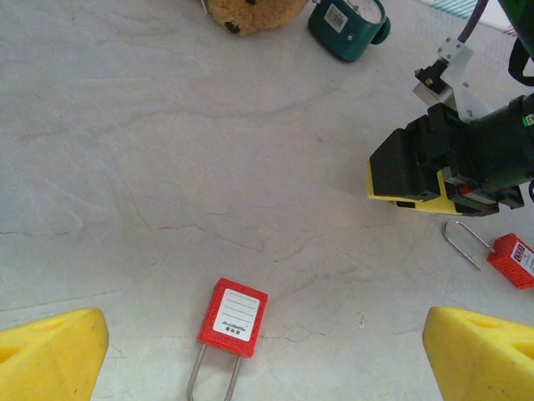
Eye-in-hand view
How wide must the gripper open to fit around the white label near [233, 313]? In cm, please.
2.7 centimeters wide.

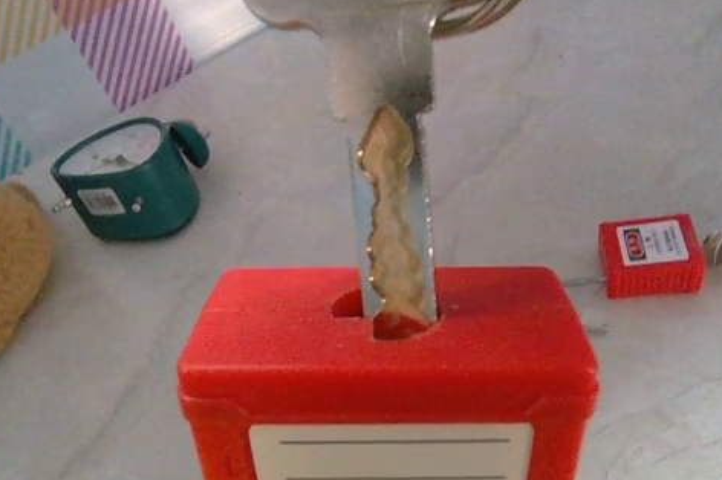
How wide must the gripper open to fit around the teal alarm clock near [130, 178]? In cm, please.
10.2 centimeters wide.

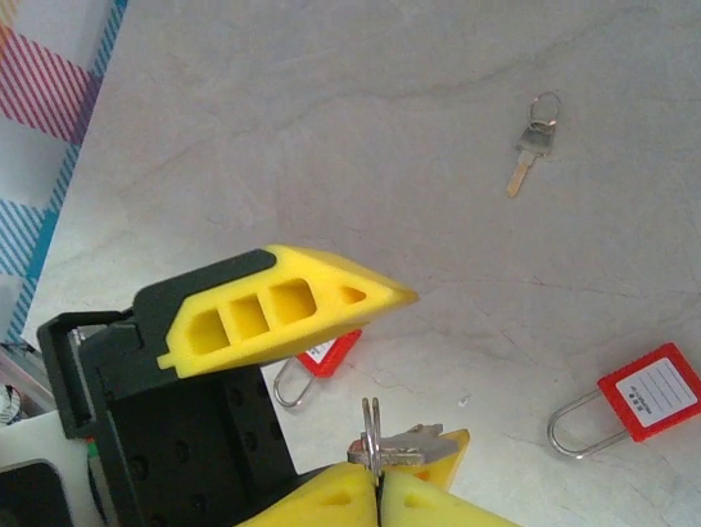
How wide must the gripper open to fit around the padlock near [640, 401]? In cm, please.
3.9 centimeters wide.

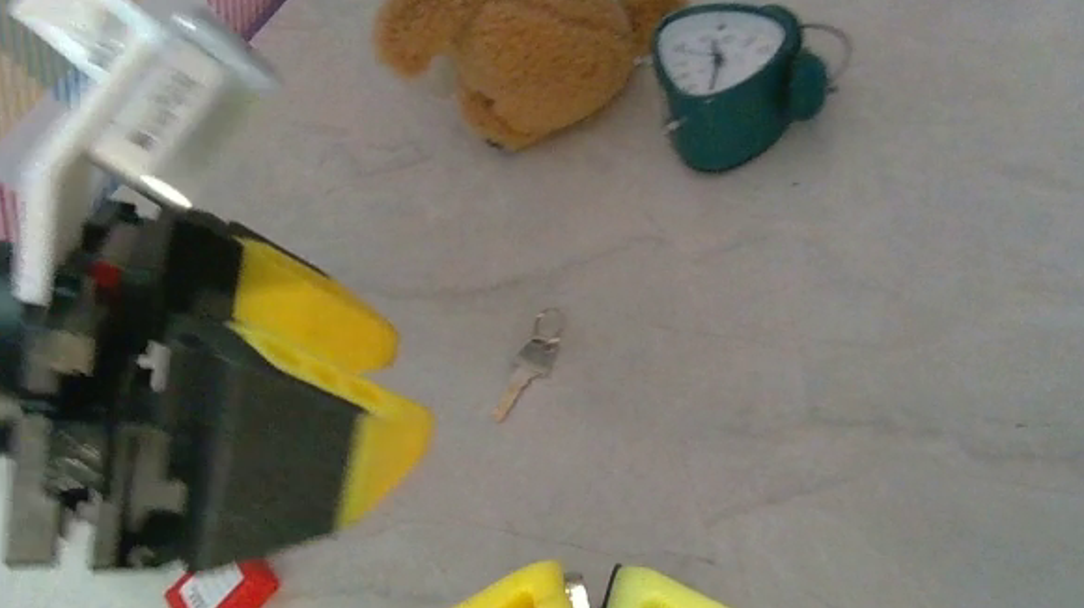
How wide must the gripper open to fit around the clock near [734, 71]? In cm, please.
9.0 centimeters wide.

